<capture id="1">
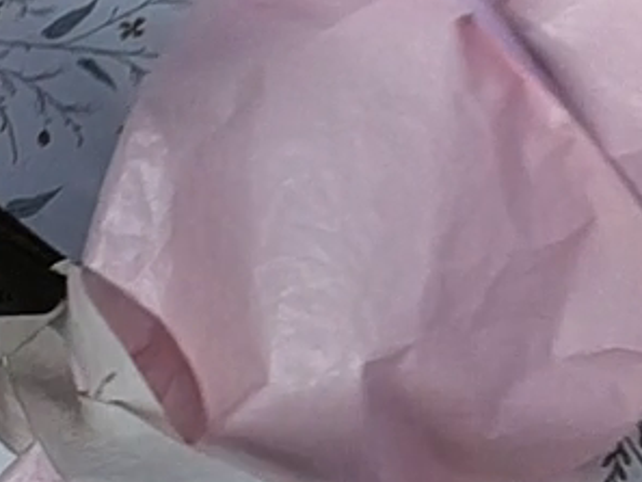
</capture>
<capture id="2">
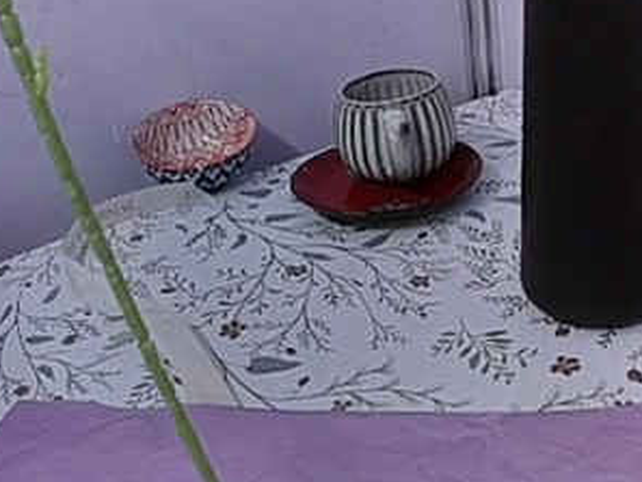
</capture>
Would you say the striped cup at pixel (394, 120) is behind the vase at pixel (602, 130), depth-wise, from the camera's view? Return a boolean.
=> true
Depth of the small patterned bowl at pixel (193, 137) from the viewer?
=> 67.8cm
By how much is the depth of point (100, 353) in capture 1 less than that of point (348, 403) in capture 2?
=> 21.2cm
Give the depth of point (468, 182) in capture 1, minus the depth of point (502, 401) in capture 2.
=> -21.3cm
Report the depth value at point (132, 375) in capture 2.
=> 43.5cm
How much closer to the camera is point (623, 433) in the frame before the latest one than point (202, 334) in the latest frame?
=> 28.1cm
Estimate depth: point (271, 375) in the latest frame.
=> 42.0cm
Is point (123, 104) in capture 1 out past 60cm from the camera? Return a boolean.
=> false
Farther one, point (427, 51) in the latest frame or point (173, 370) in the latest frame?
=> point (427, 51) in the latest frame
